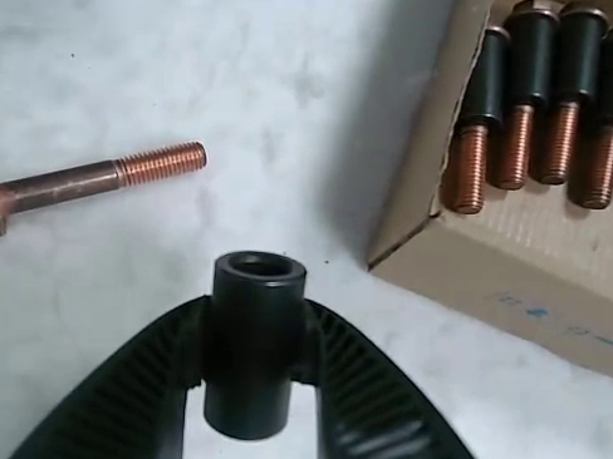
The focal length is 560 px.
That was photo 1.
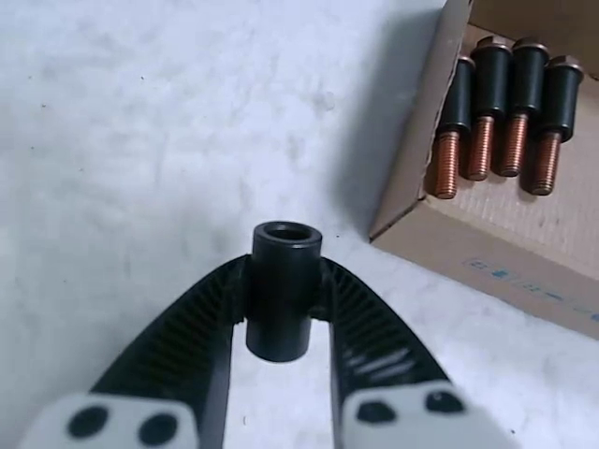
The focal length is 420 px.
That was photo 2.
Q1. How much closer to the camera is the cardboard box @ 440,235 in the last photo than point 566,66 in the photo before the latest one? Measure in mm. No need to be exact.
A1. 53 mm

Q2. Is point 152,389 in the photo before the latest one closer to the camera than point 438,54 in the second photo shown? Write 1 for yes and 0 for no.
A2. 1

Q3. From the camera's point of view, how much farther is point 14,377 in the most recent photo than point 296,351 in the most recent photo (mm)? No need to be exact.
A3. 23 mm

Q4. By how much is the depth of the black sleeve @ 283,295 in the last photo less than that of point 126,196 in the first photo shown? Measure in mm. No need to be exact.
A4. 69 mm

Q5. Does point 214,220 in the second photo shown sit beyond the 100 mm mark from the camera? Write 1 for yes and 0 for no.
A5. 1

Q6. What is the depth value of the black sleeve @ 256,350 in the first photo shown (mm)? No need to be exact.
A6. 119 mm

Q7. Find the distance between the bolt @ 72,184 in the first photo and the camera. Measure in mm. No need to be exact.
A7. 175 mm

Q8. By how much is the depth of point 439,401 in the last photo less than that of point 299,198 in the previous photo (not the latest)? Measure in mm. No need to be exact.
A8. 118 mm

